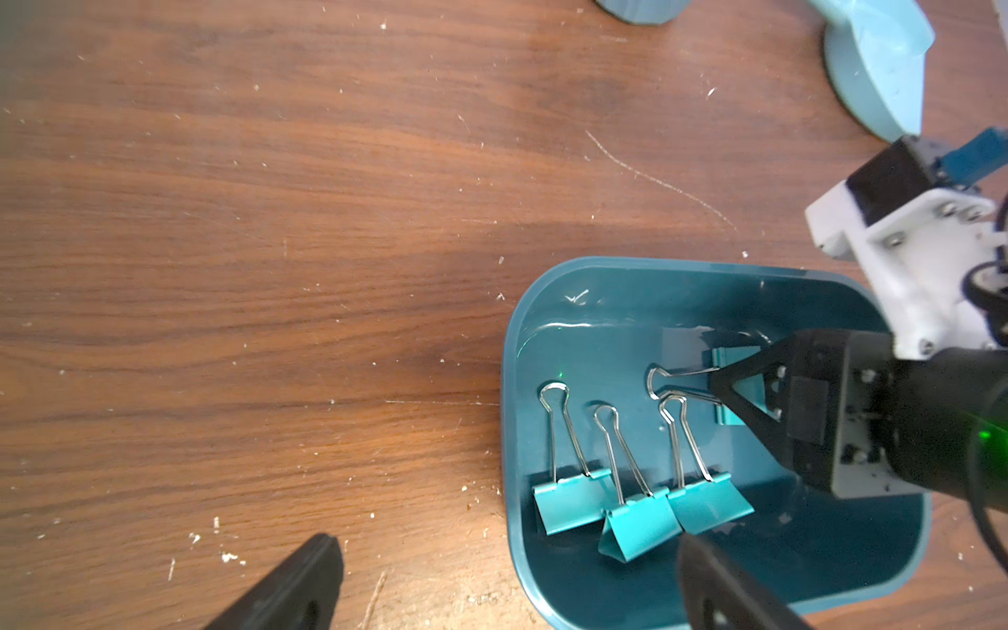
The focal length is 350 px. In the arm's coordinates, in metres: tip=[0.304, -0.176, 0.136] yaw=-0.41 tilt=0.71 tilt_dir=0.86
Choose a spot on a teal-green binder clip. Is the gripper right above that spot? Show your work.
Teal-green binder clip: at (709, 504)
Where the gripper would land: (455, 469)
Offset right in the image ≈ 0.160 m
Offset up in the image ≈ -0.023 m
Image right, in the arm's axes = (cos(yaw), sin(yaw)) = (cos(-0.41), sin(-0.41)) = (0.917, -0.399)
Image up, in the arm's axes = (-sin(yaw), cos(yaw)) = (0.399, 0.917)
Move = offset right · image right + offset up · image up = 0.160 · (0.917, -0.399) + (-0.023) · (0.399, 0.917) = (0.138, -0.085) m
New position = tip + move = (0.304, -0.176) + (0.138, -0.085) = (0.442, -0.261) m
Distance to move = √(0.138² + (-0.085)²) = 0.162 m
Lined up (within 0.02 m)? 0.162 ≥ 0.02, so no
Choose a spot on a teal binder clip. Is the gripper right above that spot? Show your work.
Teal binder clip: at (575, 500)
Where the gripper would land: (455, 469)
Offset right in the image ≈ 0.070 m
Offset up in the image ≈ -0.016 m
Image right, in the arm's axes = (cos(yaw), sin(yaw)) = (cos(-0.41), sin(-0.41)) = (0.917, -0.399)
Image up, in the arm's axes = (-sin(yaw), cos(yaw)) = (0.399, 0.917)
Move = offset right · image right + offset up · image up = 0.070 · (0.917, -0.399) + (-0.016) · (0.399, 0.917) = (0.058, -0.043) m
New position = tip + move = (0.304, -0.176) + (0.058, -0.043) = (0.362, -0.219) m
Distance to move = √(0.058² + (-0.043)²) = 0.072 m
Lined up (within 0.02 m)? 0.072 ≥ 0.02, so no
